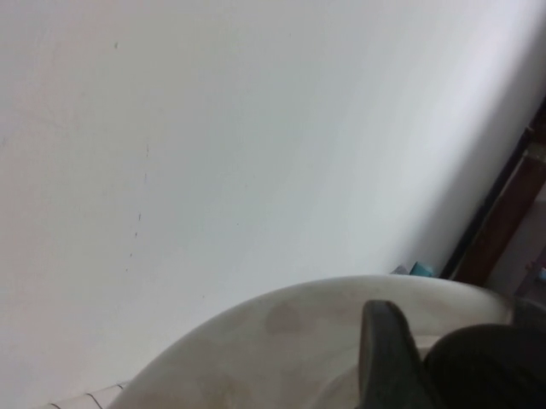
nearer the camera, the surface at [95, 57] or the surface at [405, 141] ... surface at [95, 57]
depth at the surface at [398, 247] (mm) ... 1179
spatial distance the surface at [161, 59] to the surface at [513, 267] (mm) ... 1667
the surface at [382, 129]/the surface at [513, 267] farther from lens ... surface at [513, 267]
camera range to the surface at [161, 59] (mm) ... 381
the surface at [474, 90] depth (mm) ... 1041
3D dist the surface at [398, 247] to the surface at [95, 57] (mm) ... 952
